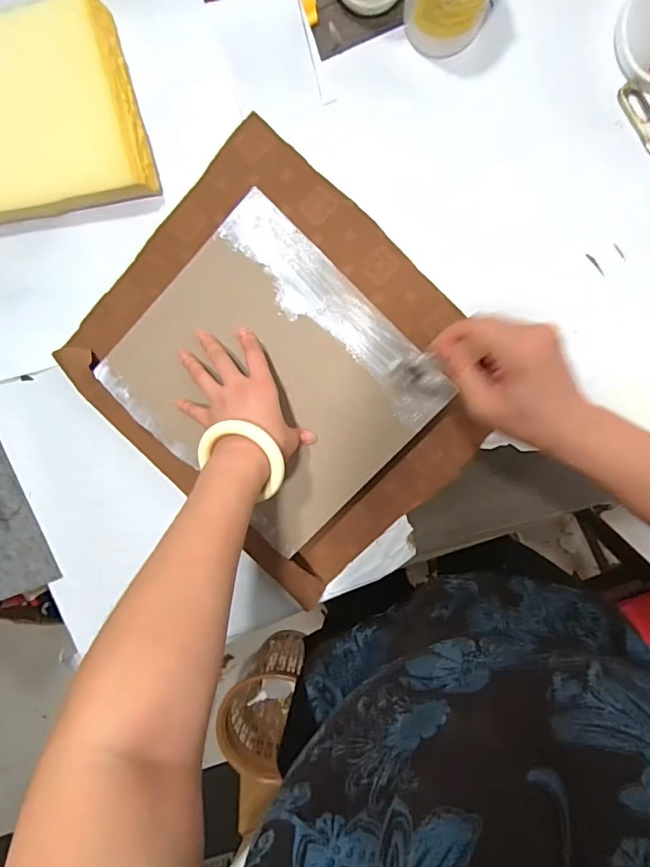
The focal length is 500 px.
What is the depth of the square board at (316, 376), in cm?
53.8
